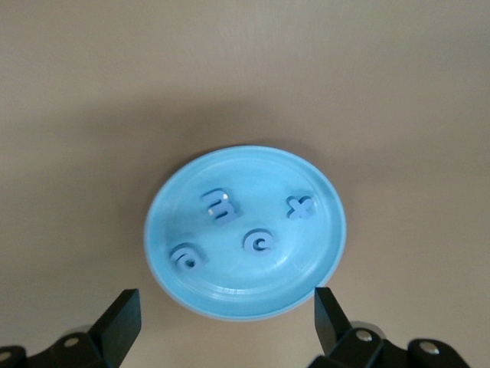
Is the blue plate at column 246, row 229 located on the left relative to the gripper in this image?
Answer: No.
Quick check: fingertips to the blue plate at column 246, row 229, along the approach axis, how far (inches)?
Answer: 5.9 inches.
